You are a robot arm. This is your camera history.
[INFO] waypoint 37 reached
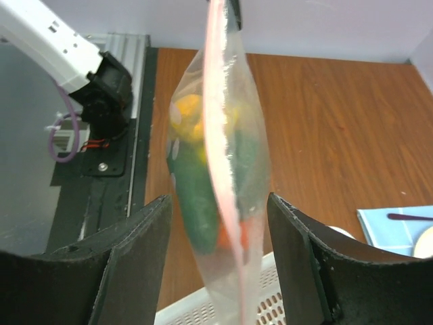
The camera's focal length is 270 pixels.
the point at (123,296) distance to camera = 8 centimetres.
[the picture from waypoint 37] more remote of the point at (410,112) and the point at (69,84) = The point at (410,112).
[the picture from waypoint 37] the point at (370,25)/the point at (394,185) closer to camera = The point at (394,185).
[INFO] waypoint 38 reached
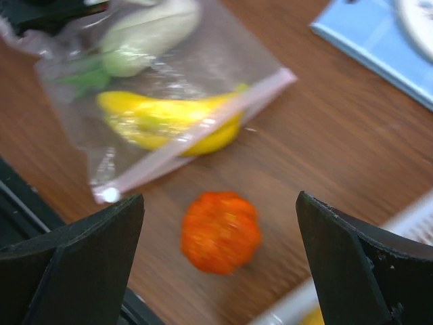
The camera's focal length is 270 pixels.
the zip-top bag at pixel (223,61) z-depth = 33 centimetres.
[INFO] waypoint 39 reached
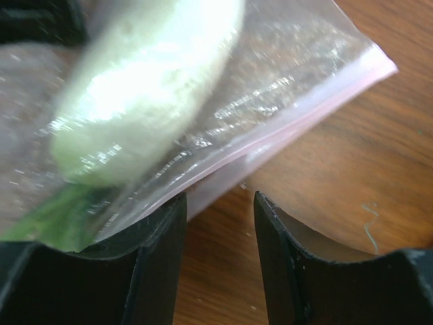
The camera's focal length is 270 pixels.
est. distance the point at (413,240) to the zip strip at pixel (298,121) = 11 centimetres.
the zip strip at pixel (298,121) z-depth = 16 centimetres.
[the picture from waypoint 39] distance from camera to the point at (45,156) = 15 centimetres.
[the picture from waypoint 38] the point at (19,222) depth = 31 centimetres.
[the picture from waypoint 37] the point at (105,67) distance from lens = 39 centimetres.
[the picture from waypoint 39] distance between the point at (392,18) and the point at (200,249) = 18 centimetres.
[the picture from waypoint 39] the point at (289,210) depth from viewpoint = 16 centimetres.
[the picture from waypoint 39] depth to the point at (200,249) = 16 centimetres.
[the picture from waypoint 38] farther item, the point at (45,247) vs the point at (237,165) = The point at (237,165).
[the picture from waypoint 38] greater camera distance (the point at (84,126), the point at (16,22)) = The point at (84,126).
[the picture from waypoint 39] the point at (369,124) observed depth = 16 centimetres.
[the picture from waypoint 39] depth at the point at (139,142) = 13 centimetres.
